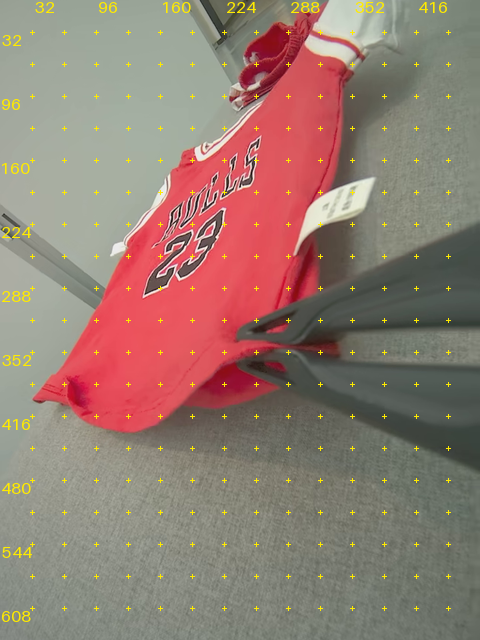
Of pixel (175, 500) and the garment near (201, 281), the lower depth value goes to pixel (175, 500).
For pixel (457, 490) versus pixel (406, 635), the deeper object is pixel (457, 490).
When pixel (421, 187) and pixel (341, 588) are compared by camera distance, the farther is pixel (421, 187).
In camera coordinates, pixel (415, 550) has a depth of 10.7 cm.
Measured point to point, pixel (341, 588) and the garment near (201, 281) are 20.1 cm apart.
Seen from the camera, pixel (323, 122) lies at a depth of 24.6 cm.
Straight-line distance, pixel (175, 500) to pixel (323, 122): 26.5 cm.
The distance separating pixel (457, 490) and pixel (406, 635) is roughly 5.3 cm.
